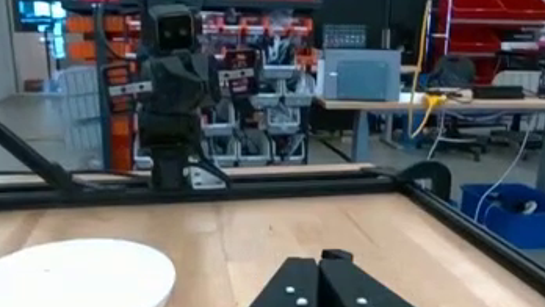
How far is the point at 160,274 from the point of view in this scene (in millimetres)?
481

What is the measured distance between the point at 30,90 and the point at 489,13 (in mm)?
3798

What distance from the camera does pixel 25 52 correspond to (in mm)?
4424

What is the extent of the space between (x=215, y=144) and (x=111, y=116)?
18.80 inches

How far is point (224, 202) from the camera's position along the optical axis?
740 millimetres

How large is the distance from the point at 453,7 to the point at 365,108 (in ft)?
6.457

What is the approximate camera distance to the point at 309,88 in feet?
7.217

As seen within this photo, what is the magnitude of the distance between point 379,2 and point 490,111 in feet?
5.629

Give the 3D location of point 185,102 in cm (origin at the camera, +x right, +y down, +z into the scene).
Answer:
(-9.6, -5.5, 56.2)

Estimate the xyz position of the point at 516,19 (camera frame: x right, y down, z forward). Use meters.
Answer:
(1.740, -0.954, 3.692)

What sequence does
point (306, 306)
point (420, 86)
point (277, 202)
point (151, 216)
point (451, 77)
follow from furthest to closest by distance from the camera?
point (451, 77) > point (420, 86) > point (277, 202) > point (151, 216) > point (306, 306)

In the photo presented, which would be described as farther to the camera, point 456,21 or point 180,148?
point 456,21

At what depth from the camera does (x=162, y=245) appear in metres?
0.589

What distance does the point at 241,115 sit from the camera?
85.53 inches

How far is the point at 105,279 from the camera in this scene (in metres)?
0.485

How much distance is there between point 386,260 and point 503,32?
3.703 meters

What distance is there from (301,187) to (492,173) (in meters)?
2.822

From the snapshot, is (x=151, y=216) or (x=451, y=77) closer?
(x=151, y=216)

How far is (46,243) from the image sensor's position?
589mm

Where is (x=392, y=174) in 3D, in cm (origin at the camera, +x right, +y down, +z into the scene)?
(19.0, 3.5, 80.9)

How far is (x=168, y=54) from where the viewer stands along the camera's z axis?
1.982 ft

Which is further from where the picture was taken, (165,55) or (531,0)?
(531,0)

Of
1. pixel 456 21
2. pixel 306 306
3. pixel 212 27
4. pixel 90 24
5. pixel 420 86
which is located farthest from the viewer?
pixel 456 21
